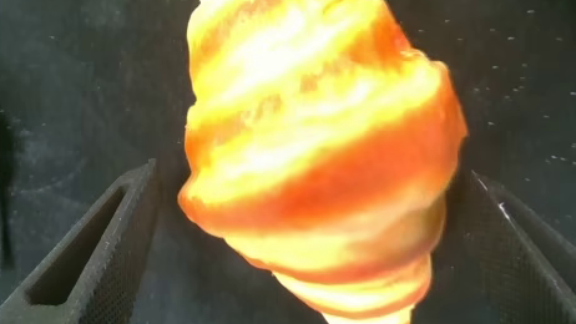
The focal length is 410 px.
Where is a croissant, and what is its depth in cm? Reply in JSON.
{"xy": [326, 126], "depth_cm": 9.2}
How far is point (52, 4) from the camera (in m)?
0.116
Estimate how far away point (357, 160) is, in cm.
9.4
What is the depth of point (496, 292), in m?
0.103
